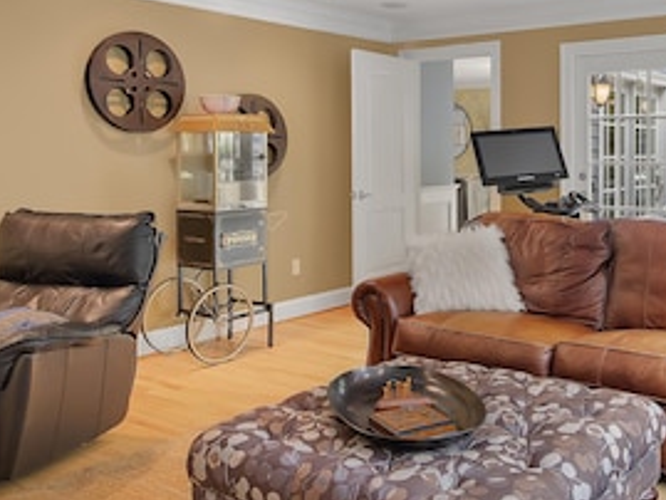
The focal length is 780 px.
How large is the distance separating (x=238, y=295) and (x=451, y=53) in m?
2.59

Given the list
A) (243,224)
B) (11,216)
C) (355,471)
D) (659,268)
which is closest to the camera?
(355,471)

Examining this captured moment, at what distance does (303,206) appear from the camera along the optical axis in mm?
5878

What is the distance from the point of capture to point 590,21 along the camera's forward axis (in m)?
5.26

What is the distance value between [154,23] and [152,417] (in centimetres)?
242

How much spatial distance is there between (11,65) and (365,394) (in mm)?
2964

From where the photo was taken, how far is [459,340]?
3294 millimetres

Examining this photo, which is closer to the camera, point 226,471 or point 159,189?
point 226,471

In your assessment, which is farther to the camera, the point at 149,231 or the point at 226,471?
the point at 149,231

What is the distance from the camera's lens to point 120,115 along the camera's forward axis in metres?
4.81

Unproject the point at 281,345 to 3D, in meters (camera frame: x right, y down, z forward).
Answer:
(-0.29, 0.59, 5.05)

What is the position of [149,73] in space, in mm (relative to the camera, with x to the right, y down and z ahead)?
(-1062, -1072, 4869)

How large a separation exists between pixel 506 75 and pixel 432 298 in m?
2.81

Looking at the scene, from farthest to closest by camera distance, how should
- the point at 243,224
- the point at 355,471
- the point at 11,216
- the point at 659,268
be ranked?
the point at 243,224
the point at 11,216
the point at 659,268
the point at 355,471

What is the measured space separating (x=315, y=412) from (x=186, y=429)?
1.45 metres

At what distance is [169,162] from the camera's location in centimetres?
507

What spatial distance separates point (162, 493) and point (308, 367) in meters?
1.62

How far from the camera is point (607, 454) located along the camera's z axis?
197cm

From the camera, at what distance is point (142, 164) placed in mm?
4945

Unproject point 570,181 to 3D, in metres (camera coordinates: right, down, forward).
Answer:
(1.74, -0.50, 5.44)

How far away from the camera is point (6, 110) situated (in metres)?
4.36

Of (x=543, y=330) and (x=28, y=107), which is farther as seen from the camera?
(x=28, y=107)

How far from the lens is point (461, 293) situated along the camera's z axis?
3.57 m
